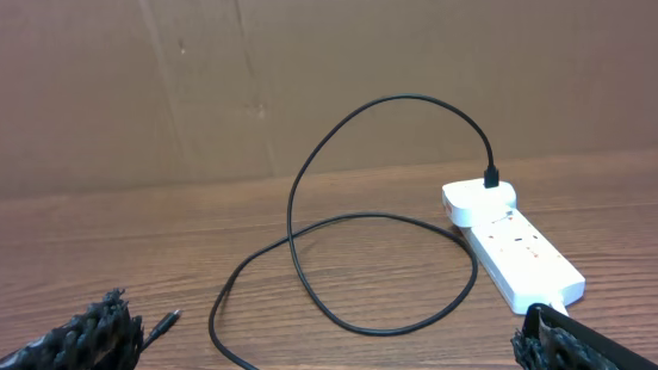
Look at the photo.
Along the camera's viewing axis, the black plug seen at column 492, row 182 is 407mm out.
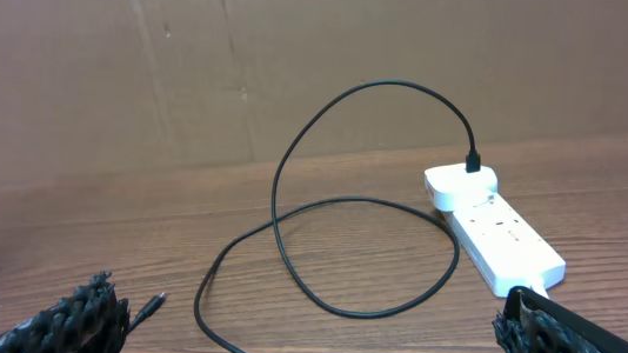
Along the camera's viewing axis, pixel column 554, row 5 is 511mm out.
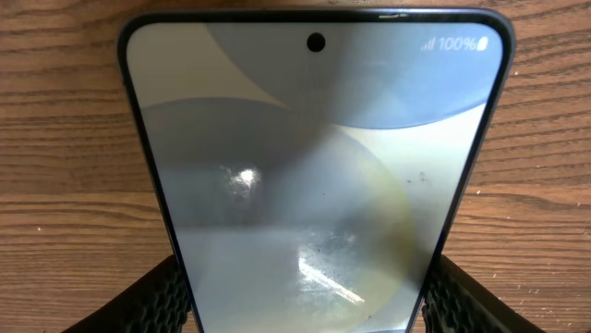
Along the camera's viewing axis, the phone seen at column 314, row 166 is 70mm out.
